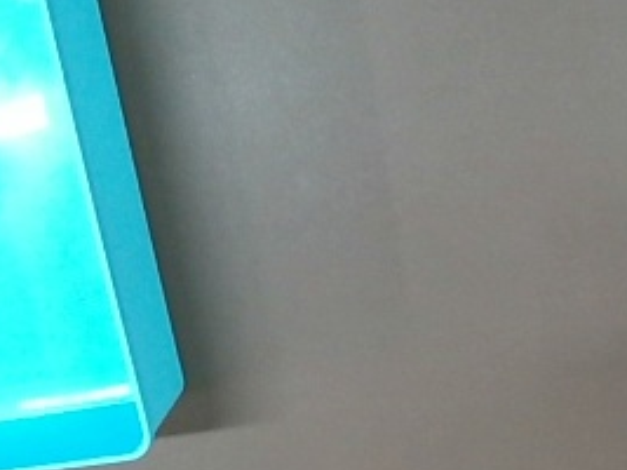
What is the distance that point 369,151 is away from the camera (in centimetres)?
60.0

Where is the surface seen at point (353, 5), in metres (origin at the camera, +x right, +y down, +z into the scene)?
(0.027, -0.141, 0.590)

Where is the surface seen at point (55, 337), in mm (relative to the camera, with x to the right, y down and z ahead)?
(-174, 72, 656)

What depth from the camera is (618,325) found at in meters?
0.585

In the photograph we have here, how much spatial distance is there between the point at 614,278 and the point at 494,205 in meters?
0.093

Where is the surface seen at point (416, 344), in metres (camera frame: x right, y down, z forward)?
(0.070, 0.074, 0.611)

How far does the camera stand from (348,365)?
2.036 ft

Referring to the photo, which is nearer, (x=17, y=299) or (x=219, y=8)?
(x=219, y=8)

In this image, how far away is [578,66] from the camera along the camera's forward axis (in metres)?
0.570

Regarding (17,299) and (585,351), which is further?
(17,299)

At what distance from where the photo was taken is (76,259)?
0.646m

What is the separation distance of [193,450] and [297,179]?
204 millimetres

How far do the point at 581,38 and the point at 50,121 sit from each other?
34.4cm

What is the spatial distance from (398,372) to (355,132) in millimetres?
162

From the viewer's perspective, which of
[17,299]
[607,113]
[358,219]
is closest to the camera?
[607,113]

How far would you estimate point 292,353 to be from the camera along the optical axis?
0.626m

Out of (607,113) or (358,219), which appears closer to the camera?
(607,113)

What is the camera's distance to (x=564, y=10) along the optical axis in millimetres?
567

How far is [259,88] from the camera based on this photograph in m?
0.607

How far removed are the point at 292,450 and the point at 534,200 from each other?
24.0 centimetres

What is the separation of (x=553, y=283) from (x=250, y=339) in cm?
20.8

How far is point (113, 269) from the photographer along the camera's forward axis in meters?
0.576

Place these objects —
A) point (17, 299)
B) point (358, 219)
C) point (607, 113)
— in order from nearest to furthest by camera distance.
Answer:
point (607, 113) → point (358, 219) → point (17, 299)
